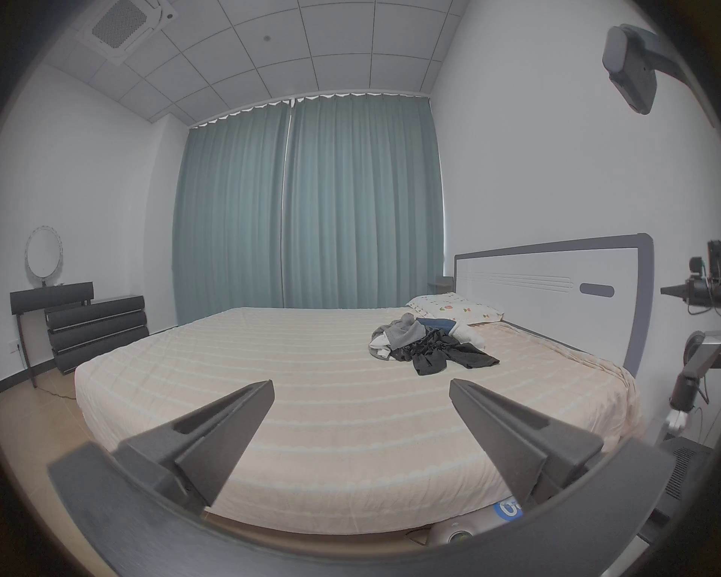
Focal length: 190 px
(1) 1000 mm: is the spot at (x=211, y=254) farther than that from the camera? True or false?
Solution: true
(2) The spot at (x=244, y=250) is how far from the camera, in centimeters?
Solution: about 194.2 cm
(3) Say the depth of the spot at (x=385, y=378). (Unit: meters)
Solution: about 0.567 m
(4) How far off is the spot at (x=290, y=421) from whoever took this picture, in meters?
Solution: about 0.373 m
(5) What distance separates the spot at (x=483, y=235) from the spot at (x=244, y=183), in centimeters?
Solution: about 242.3 cm
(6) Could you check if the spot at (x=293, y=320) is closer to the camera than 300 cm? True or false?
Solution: true
